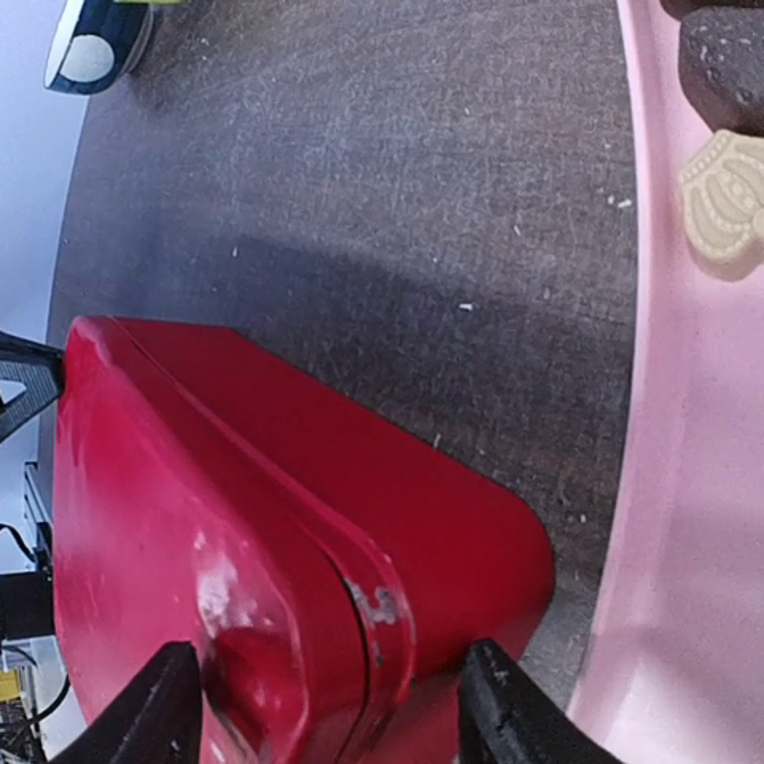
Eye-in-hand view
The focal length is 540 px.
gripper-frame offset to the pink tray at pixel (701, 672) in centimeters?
7.8 right, then 0.1 down, then 1.3 back
